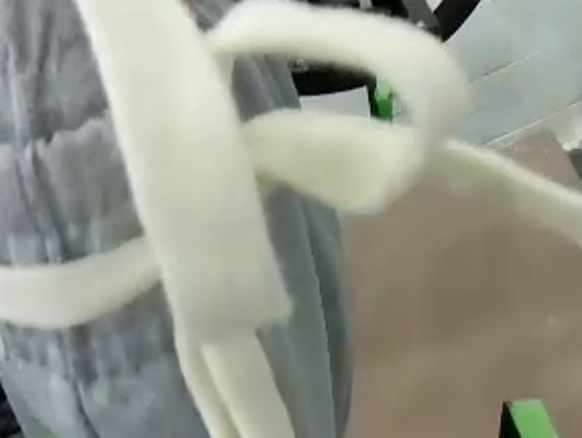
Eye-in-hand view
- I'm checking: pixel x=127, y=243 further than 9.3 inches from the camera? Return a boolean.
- false
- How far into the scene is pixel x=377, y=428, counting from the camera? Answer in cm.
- 67.5 centimeters
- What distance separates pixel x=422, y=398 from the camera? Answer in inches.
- 26.6 inches
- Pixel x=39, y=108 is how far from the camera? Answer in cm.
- 9.6 centimeters
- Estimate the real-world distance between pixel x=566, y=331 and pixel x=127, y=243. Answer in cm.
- 62.4 centimeters
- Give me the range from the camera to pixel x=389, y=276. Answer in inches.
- 32.6 inches
